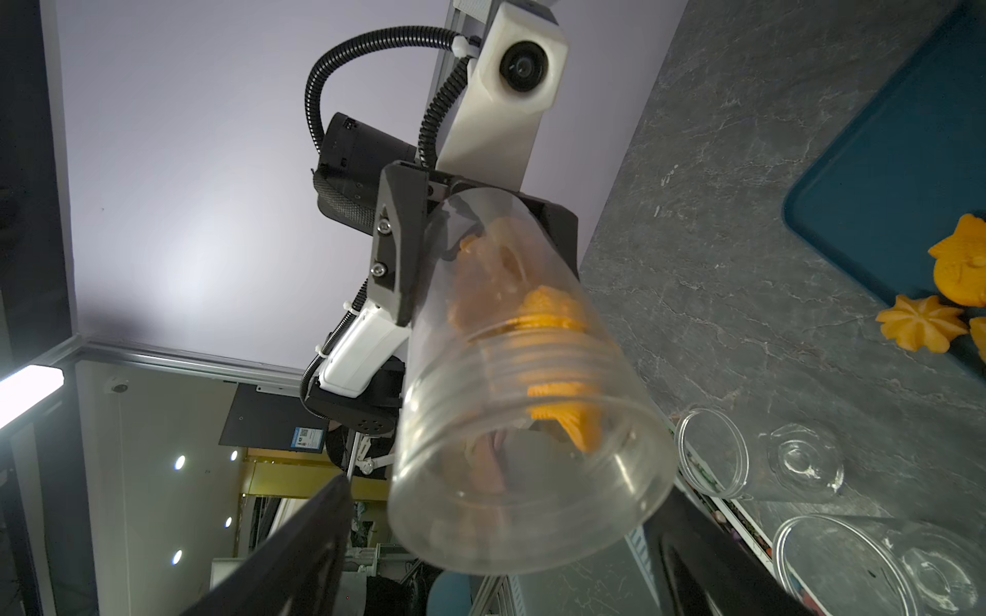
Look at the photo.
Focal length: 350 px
Q1. What move in the plane normal to the approach direction makes the tool tip face the blue tray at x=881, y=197 head-on?
A1. right by 33.5 cm, up by 2.7 cm

Q2. Tell me how much farther the gripper must advance to line up with the blue tray.
A2. approximately 24.7 cm

